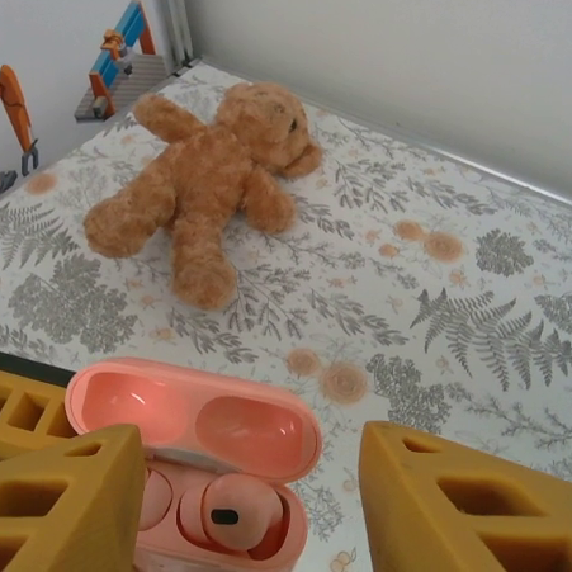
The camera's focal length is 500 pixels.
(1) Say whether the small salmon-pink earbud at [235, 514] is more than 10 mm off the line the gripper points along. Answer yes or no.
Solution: Yes.
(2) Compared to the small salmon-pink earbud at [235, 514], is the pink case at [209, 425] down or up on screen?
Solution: up
